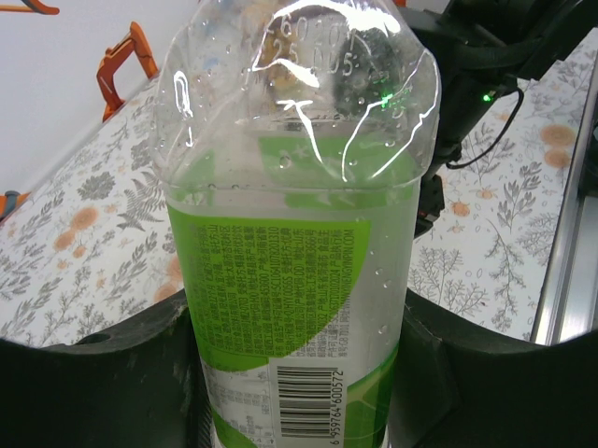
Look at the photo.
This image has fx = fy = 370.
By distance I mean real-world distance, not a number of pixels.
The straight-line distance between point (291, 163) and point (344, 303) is 3 centimeters.
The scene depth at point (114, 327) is 8 centimeters.
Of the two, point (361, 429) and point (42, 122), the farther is point (42, 122).
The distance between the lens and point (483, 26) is 24 centimeters.
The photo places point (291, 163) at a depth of 6 centimeters.
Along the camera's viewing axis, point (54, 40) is 58 centimeters out.
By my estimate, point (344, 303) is 7 centimeters from the camera.
